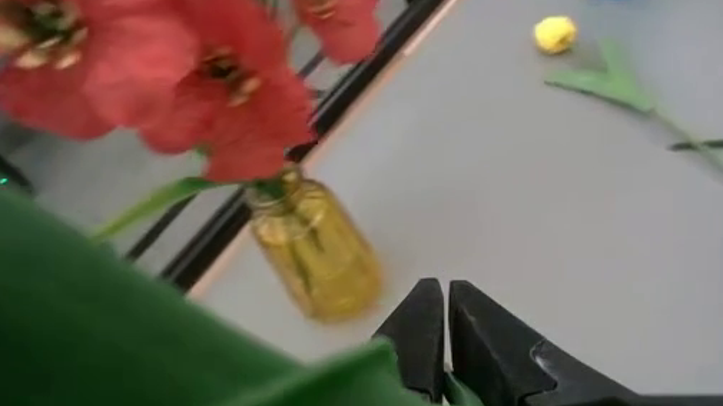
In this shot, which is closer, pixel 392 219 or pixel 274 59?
pixel 274 59

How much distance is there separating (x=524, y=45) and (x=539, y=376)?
18.69 inches

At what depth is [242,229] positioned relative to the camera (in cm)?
41.3

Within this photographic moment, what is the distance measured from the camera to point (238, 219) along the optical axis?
1.372 ft

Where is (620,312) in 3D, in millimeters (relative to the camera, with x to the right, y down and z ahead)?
(155, 65, 261)

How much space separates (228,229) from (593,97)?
0.337 m

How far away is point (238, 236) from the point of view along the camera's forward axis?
409 millimetres

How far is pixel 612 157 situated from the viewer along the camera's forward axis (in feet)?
1.115

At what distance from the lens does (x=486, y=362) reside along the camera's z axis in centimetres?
6.9

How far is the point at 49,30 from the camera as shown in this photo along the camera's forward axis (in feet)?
0.222

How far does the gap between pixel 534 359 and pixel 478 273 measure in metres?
0.253

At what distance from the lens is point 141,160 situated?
7.453ft

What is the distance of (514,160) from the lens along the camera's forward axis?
14.54 inches

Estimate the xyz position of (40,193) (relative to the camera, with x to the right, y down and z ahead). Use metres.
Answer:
(-1.532, -0.041, 2.356)

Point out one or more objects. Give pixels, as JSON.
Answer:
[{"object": "blurred green leaf", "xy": [155, 389]}]

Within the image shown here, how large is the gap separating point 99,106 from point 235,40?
2.1cm

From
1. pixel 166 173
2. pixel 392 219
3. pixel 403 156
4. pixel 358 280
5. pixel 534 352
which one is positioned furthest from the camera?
pixel 166 173

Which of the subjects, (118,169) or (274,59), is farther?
(118,169)
